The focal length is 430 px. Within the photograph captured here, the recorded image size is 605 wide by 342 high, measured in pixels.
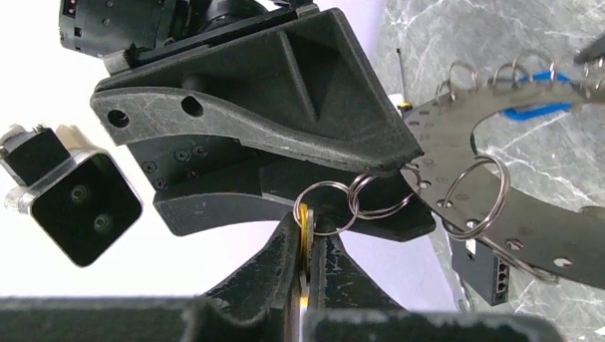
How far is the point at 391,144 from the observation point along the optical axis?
0.388ft

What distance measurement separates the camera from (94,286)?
0.726 m

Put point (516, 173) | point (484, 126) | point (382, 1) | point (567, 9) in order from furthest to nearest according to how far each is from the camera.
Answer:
1. point (382, 1)
2. point (484, 126)
3. point (516, 173)
4. point (567, 9)

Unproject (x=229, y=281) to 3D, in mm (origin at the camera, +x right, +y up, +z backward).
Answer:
(-14, -22, -87)

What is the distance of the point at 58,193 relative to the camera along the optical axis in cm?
19.0

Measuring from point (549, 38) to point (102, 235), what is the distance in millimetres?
421

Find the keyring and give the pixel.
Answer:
(504, 189)

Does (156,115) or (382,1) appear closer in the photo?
(156,115)

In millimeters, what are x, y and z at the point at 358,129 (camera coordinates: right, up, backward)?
(17, 13, -128)

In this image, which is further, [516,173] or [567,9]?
[516,173]

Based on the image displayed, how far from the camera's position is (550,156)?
1.416ft

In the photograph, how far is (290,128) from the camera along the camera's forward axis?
0.460 feet

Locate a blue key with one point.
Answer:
(532, 112)

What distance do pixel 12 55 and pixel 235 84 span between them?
0.739 m

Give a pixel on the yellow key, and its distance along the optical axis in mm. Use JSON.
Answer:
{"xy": [306, 220], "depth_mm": 128}

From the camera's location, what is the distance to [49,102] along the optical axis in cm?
81.5

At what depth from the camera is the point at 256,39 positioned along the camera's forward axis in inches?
6.29

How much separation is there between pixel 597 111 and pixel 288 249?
1.252 feet

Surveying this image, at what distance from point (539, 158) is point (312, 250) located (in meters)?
0.427

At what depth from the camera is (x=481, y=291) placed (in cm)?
56.6
